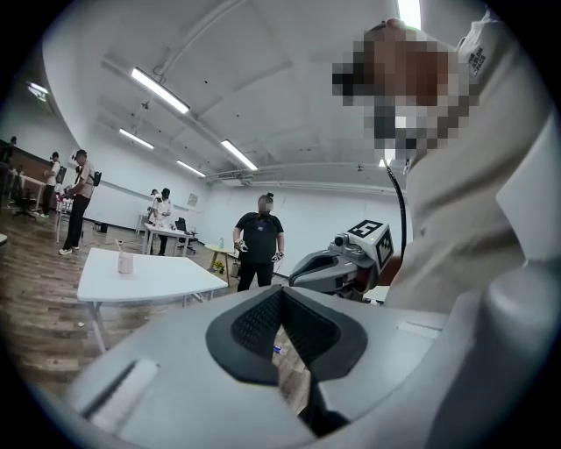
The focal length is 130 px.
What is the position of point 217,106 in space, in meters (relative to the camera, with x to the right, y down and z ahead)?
(-1.428, -2.722, 2.316)

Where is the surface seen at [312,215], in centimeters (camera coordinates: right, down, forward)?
(99.8, -24.2, 390.4)

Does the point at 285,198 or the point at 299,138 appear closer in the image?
the point at 299,138

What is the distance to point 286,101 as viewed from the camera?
2.15 meters

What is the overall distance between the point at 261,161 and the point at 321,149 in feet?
6.91

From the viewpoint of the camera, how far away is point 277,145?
3.54 m

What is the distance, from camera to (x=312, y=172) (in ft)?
13.67

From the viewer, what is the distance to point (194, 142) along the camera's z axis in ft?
11.61

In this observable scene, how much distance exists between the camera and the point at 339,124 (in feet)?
7.95

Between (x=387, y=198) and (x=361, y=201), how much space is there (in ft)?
2.55

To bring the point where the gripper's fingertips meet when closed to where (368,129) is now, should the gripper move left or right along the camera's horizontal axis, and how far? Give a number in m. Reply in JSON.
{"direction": "right", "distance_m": 2.010}

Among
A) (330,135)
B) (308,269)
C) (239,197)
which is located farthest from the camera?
(239,197)

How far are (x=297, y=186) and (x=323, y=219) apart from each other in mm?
1245

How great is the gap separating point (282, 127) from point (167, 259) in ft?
11.47

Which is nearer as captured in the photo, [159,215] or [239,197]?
[159,215]

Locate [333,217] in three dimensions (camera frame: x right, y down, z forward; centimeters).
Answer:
(155.4, -15.5, 363.2)

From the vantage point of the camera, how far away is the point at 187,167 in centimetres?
402.6

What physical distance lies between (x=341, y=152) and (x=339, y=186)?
1.08 m

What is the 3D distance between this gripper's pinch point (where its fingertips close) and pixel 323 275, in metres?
0.09

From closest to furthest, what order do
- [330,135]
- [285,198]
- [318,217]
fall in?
1. [330,135]
2. [318,217]
3. [285,198]

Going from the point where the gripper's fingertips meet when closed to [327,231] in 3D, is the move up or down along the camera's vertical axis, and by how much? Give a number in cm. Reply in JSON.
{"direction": "down", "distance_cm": 19.3}

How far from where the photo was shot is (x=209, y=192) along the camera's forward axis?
6323mm

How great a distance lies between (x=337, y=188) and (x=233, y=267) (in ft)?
10.95

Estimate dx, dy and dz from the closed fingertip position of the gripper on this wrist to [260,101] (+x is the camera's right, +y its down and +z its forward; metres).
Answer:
(-0.398, -2.637, 2.086)

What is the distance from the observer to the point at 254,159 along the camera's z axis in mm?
4337

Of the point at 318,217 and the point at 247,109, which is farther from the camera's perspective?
the point at 318,217

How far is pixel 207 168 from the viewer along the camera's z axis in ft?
16.64
